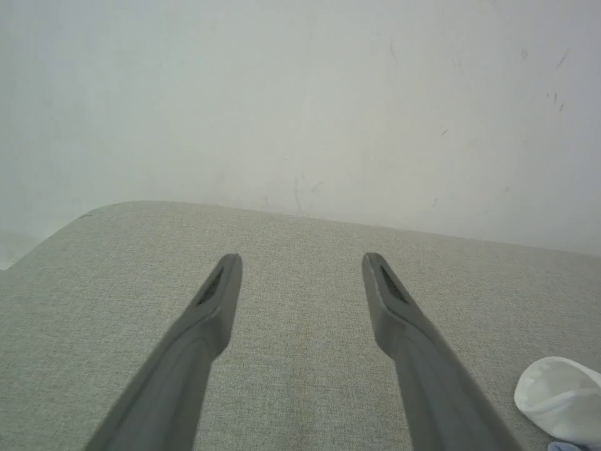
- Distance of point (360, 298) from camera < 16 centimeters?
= No
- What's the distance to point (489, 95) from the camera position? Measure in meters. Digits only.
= 0.467
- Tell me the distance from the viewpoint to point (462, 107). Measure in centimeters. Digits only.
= 48.0
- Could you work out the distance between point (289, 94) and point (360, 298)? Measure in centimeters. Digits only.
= 35.1
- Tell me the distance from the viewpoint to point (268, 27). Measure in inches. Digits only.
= 17.3
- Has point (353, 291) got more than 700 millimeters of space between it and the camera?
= No
